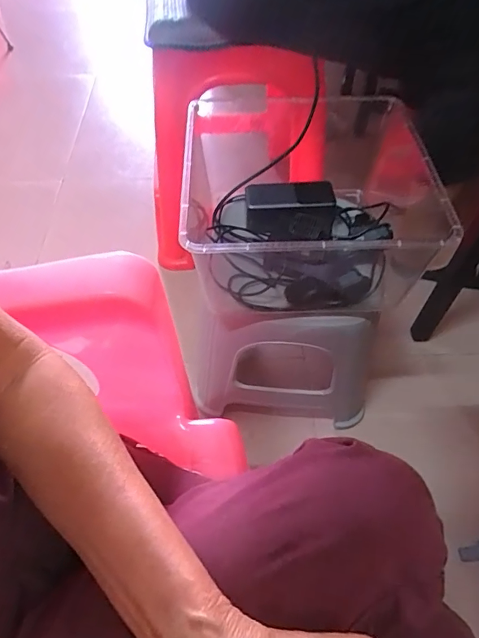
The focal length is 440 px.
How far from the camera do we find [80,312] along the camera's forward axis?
1.145 feet

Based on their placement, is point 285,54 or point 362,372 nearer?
point 285,54

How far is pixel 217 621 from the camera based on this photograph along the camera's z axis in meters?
0.200

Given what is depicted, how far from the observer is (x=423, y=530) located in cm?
24.2

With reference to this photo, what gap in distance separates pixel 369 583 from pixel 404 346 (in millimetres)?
747

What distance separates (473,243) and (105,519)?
744 mm

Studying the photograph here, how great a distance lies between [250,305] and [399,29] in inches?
16.61

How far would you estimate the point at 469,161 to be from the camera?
84.9 centimetres

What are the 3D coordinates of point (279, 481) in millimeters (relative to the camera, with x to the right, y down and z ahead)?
(24, 100, 269)

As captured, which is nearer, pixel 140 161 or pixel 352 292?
pixel 352 292

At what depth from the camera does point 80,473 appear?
0.251 m

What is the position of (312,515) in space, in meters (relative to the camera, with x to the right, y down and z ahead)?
(0.040, 0.108, 0.241)

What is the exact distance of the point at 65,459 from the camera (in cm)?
25.6

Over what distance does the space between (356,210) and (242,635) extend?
1.955ft

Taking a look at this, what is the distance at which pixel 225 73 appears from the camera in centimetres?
76.2

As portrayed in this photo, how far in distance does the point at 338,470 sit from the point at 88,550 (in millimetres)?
149

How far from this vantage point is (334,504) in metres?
0.245

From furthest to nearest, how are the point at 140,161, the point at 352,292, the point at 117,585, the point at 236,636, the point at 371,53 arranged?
the point at 140,161 → the point at 371,53 → the point at 352,292 → the point at 117,585 → the point at 236,636

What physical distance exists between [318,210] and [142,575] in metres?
0.542

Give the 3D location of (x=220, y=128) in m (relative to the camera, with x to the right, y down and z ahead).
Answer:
(-0.053, -0.537, 1.238)

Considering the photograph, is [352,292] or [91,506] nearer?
[91,506]

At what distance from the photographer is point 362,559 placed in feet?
0.749

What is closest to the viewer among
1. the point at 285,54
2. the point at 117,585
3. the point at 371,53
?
the point at 117,585
